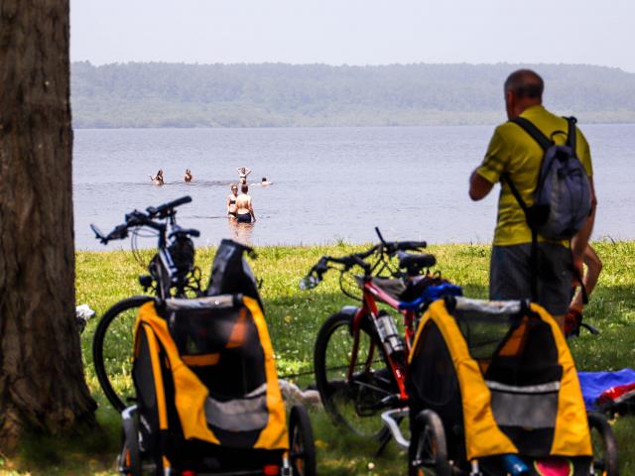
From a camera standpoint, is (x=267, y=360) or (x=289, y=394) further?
(x=289, y=394)

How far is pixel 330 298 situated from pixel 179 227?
1202 cm

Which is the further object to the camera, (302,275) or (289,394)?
(302,275)

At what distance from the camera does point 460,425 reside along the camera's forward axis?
1122cm

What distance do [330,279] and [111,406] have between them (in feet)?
48.5

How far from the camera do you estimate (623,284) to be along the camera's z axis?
29.2 metres

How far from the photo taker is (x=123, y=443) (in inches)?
493

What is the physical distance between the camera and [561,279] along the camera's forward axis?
46.6 feet

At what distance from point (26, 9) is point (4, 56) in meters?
0.31

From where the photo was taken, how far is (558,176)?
535 inches

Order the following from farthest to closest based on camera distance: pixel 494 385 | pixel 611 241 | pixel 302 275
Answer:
pixel 611 241 → pixel 302 275 → pixel 494 385

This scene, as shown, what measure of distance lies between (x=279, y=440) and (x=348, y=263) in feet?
10.2

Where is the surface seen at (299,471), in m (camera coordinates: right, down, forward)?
(-0.09, 1.17, 11.95)

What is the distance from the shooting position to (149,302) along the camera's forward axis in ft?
39.8

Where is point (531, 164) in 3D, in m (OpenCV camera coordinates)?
(1.23, -0.42, 13.72)

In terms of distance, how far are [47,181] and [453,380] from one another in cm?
341

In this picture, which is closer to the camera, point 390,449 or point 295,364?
point 390,449

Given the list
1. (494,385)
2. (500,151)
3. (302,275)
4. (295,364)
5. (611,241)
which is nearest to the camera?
(494,385)

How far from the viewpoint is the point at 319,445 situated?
48.0 feet

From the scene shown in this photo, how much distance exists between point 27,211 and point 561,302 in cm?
327

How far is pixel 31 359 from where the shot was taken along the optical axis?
13742mm

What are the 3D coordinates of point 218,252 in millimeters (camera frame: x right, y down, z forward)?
(-552, 80, 13336)

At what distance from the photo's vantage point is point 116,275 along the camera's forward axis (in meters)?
33.3
